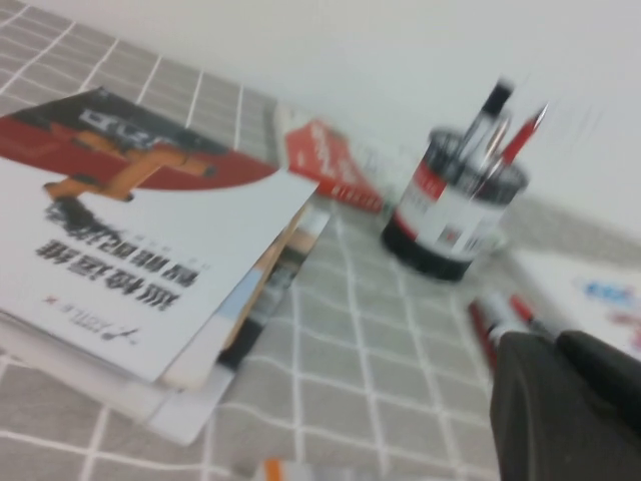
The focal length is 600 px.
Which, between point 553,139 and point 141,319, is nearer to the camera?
point 141,319

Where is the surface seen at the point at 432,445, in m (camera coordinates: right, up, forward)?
(0.066, -0.111, 0.343)

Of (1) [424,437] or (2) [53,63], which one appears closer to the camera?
(1) [424,437]

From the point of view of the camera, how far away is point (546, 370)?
0.10 meters

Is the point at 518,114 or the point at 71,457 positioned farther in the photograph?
the point at 518,114

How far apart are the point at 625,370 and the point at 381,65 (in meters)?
0.68

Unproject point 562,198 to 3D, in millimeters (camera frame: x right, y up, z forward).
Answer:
(341, 68, 840)

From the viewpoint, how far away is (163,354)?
289mm

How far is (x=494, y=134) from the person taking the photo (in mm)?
510

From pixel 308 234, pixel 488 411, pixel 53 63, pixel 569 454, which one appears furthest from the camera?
pixel 53 63

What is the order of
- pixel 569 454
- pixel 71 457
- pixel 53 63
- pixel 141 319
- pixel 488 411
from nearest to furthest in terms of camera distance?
pixel 569 454
pixel 71 457
pixel 141 319
pixel 488 411
pixel 53 63

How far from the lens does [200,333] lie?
31.1 centimetres

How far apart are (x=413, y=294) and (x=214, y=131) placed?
25.5 centimetres

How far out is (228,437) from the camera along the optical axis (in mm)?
288

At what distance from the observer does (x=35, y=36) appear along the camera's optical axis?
0.61m

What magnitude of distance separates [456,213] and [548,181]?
409 mm

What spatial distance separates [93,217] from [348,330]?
175 millimetres

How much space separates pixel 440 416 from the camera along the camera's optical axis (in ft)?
1.20

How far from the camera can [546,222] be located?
76.3cm

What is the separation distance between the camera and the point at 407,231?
505mm

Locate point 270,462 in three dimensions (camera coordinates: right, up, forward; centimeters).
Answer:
(-1.9, -9.3, 26.6)

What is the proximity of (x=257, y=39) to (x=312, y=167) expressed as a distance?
0.767ft

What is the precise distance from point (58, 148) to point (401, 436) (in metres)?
0.30
